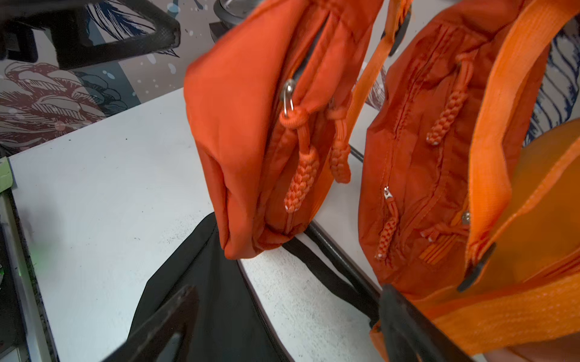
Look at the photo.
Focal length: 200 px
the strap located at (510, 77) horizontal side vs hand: right
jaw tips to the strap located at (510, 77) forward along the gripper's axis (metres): 0.081
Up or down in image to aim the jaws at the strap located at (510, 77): up
